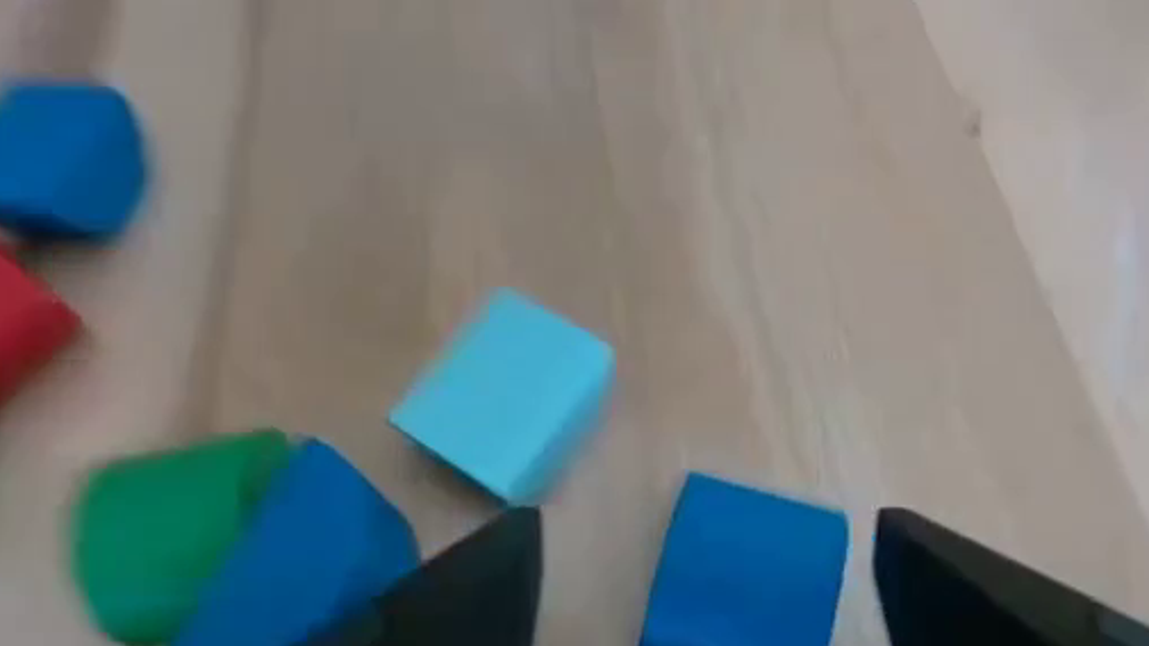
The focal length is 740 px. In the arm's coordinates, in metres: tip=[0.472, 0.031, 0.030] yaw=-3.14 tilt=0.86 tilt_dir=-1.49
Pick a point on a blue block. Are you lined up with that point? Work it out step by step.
Blue block: pixel (747, 590)
Spot straight below the gripper: (709, 574)
Error right in the image ≈ 0.006 m
Error up in the image ≈ -0.003 m
Image right, in the arm's axes = (cos(yaw), sin(yaw)) = (cos(-3.14), sin(-3.14)) = (-1.000, -0.002)
Image up, in the arm's axes = (-sin(yaw), cos(yaw)) = (0.002, -1.000)
Move = error right × image right + error up × image up = 0.006 × (-1.000, -0.002) + (-0.003) × (0.002, -1.000) = (-0.006, 0.003) m
Target = tip + move = (0.472, 0.031) + (-0.006, 0.003) = (0.466, 0.034) m
Distance to move = √((-0.006)² + 0.003²) = 0.007 m
Lined up (within 0.02 m)? 0.007 < 0.02, so yes
